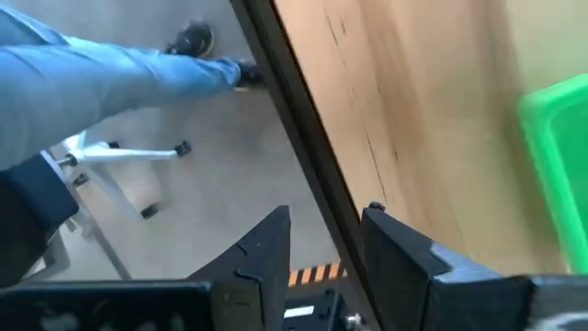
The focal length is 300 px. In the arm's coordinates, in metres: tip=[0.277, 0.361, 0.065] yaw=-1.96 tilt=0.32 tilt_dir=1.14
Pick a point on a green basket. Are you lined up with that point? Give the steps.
Green basket: at (552, 108)
Where the gripper would land: (355, 160)
Gap right in the picture ≈ 0.085 m
Gap up in the picture ≈ 0.035 m
Picture right, in the arm's axes = (cos(yaw), sin(yaw)) = (cos(-1.96), sin(-1.96)) = (-0.379, -0.925)
Picture up, in the arm's axes = (-sin(yaw), cos(yaw)) = (0.925, -0.379)
Move = gap right · picture right + gap up · picture up = 0.085 · (-0.379, -0.925) + 0.035 · (0.925, -0.379) = (0.000, -0.092) m
Target = tip + move = (0.277, 0.361) + (0.000, -0.092) = (0.277, 0.269) m
Length of the move = √(0.000² + (-0.092)²) = 0.092 m
Lined up (within 0.02 m)? 0.092 ≥ 0.02, so no
